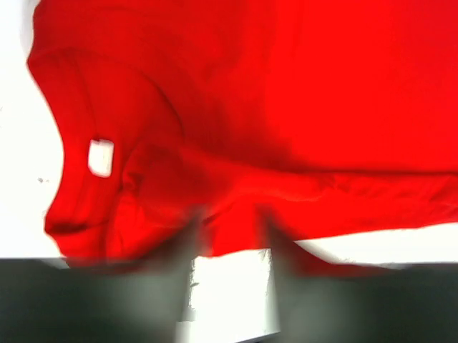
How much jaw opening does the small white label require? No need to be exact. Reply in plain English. Just about 2cm.
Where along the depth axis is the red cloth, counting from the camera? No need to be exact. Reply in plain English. That's 26cm.
